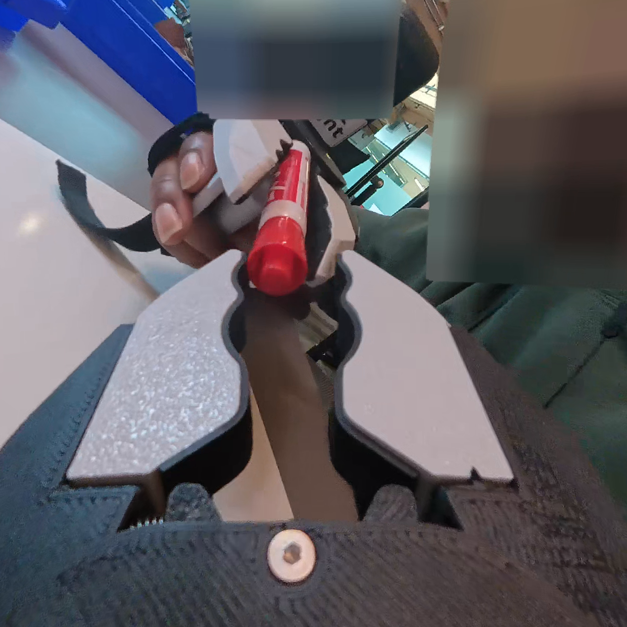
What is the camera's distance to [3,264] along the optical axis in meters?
0.172

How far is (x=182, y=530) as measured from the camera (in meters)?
0.054

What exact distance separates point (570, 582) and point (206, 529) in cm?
4.7

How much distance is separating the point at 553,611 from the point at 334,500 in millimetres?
245

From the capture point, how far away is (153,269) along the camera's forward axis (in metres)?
0.276

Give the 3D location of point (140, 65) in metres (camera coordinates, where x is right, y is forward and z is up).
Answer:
(-0.255, 0.543, 0.365)

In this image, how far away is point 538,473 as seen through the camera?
68 mm

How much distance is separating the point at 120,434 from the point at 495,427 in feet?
0.216

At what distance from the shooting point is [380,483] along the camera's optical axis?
0.073m

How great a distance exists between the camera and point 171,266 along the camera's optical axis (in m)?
0.298

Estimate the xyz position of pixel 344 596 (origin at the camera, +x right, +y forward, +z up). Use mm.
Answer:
(3, 49, -33)

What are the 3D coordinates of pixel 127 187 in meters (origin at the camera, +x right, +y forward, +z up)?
(-0.161, 0.327, 0.110)

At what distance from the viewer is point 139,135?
1.449ft

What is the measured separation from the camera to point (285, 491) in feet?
0.787

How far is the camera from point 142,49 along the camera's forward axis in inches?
20.93

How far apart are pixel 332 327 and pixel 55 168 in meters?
0.295
